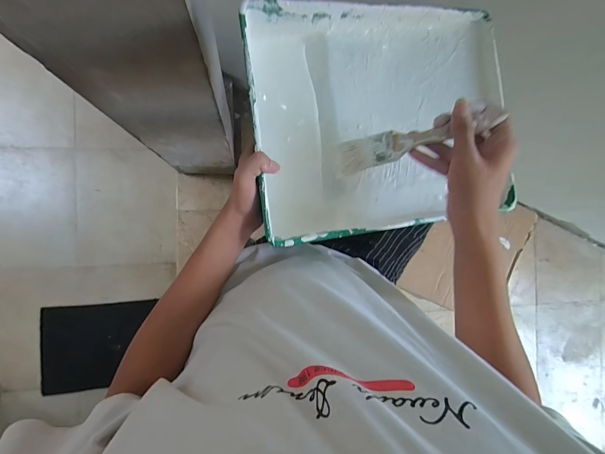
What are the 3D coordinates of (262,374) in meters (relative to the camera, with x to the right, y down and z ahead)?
(-0.029, 0.107, 0.232)

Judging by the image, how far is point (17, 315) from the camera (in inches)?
65.24

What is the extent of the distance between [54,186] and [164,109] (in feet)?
4.440

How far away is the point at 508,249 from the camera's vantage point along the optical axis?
3.973ft

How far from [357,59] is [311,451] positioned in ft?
1.431

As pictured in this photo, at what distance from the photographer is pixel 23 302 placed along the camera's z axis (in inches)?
65.64

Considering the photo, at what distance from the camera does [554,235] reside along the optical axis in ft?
3.988

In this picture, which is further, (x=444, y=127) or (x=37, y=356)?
(x=37, y=356)

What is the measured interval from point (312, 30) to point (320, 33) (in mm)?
13

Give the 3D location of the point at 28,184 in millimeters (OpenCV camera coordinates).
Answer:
(-1369, -213, 1616)

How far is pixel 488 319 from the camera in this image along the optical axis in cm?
32.5

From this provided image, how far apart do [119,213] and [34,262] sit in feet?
1.607

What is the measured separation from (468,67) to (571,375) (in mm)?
1442

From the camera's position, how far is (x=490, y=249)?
31.0 cm

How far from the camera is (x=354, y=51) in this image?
1.402 ft

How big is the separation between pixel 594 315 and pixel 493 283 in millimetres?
1400

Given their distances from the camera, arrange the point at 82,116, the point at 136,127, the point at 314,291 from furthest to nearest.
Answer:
the point at 82,116, the point at 136,127, the point at 314,291

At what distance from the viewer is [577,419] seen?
1260 mm

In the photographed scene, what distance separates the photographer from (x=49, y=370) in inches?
63.55

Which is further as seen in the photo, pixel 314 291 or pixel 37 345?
pixel 37 345

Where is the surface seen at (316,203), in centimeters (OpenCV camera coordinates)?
(1.9, -3.2, 44.1)

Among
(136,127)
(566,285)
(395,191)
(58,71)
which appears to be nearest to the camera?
(395,191)

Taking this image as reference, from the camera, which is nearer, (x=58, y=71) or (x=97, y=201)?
(x=58, y=71)
